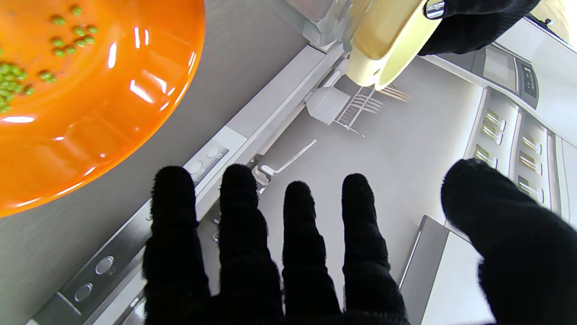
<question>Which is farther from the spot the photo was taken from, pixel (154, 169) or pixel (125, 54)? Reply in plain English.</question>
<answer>Between pixel (154, 169) and pixel (125, 54), the object deeper in the scene is pixel (154, 169).</answer>
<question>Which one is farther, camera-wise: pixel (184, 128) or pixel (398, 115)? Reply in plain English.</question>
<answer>Between pixel (184, 128) and pixel (398, 115), the more distant from the lens is pixel (398, 115).</answer>
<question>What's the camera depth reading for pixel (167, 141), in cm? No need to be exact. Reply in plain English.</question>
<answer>Pixel (167, 141) appears at a camera distance of 36 centimetres.</answer>
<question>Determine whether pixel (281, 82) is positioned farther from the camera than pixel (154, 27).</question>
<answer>Yes</answer>
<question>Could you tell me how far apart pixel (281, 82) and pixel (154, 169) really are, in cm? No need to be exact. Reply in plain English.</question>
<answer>Measured in 3D, the distance from pixel (281, 82) to pixel (154, 169) is 34 centimetres.</answer>
